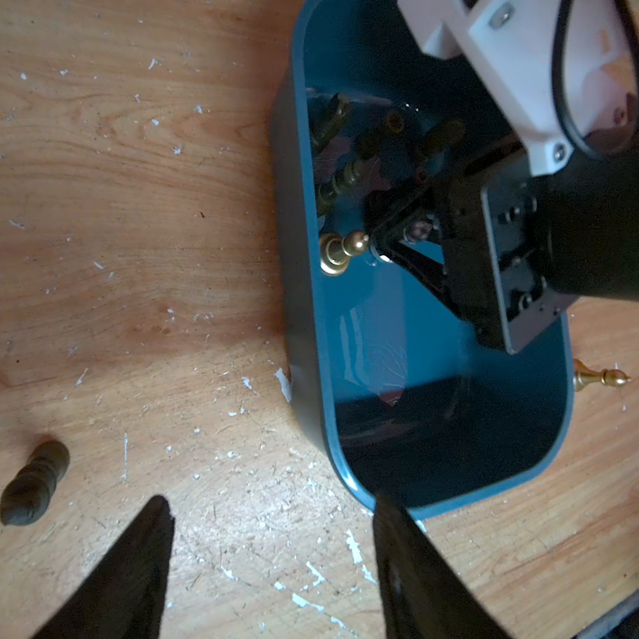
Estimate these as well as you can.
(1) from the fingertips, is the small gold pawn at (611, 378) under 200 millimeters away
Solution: nope
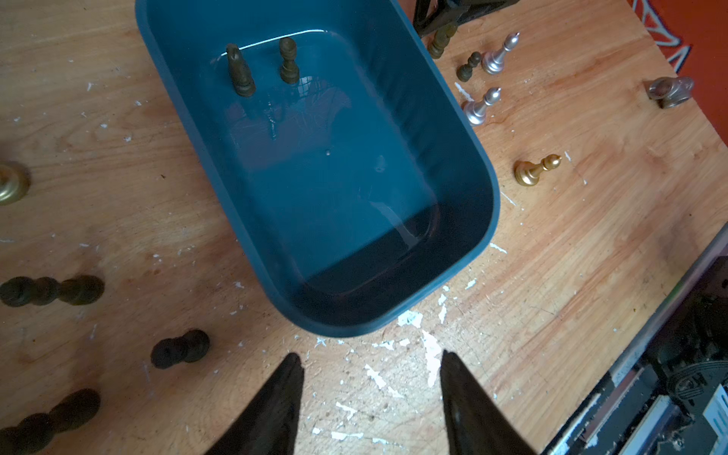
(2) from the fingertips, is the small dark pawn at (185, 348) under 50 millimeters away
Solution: nope
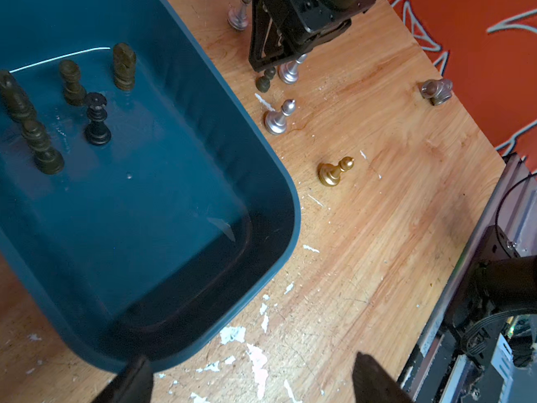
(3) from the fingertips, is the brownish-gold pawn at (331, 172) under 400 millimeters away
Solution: yep
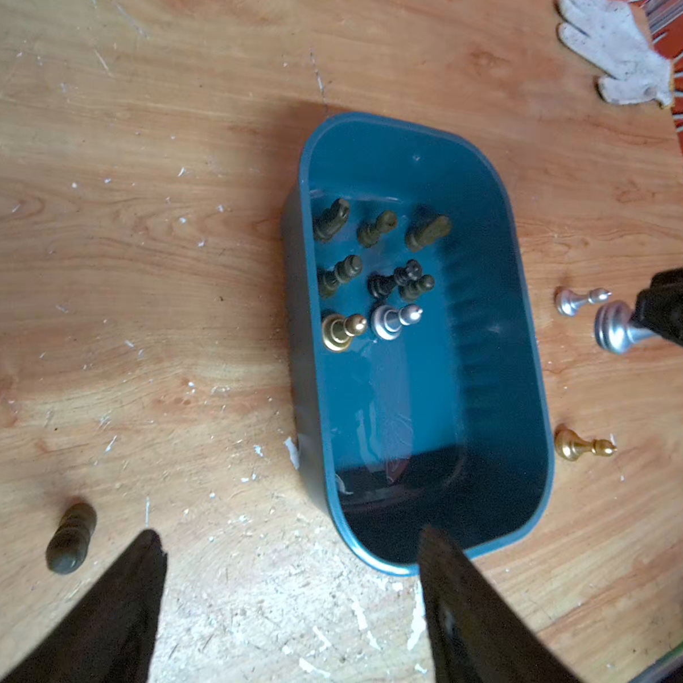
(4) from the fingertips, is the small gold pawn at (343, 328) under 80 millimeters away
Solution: nope
